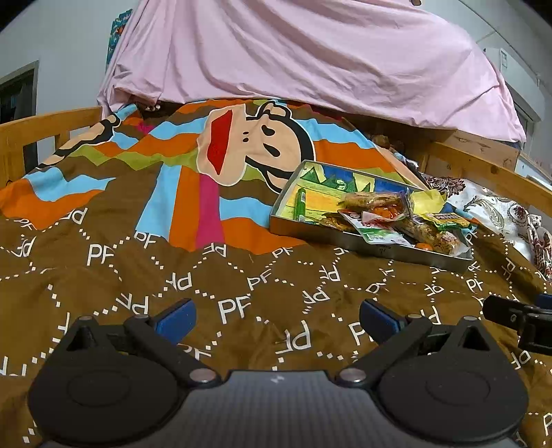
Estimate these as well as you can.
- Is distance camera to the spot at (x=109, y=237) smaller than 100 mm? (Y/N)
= N
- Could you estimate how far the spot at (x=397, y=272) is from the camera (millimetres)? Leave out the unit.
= 341
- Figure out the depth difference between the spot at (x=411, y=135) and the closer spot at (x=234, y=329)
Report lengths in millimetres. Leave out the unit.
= 618
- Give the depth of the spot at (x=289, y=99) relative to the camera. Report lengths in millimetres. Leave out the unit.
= 674
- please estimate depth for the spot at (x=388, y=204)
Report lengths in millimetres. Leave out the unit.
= 414
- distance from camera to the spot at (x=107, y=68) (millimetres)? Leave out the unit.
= 579
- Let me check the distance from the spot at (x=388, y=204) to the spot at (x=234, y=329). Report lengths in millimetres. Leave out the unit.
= 339
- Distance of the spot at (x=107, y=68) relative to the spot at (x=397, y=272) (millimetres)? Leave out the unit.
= 1017
